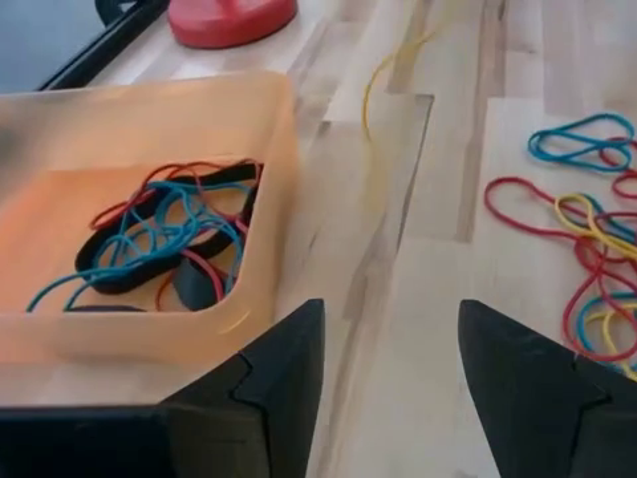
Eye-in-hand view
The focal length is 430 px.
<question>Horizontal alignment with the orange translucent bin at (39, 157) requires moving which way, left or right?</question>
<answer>Left, as far as I can tell.</answer>
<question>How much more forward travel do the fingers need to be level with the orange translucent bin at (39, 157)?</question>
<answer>Roughly 25.3 cm.</answer>
